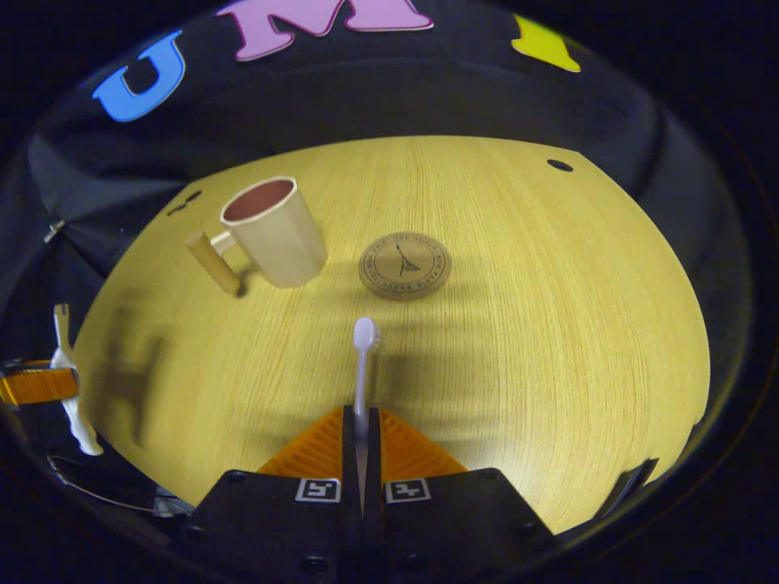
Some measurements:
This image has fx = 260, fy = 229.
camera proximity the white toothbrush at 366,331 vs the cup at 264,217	the white toothbrush
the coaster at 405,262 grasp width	9.0cm
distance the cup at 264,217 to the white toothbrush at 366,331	12.8cm
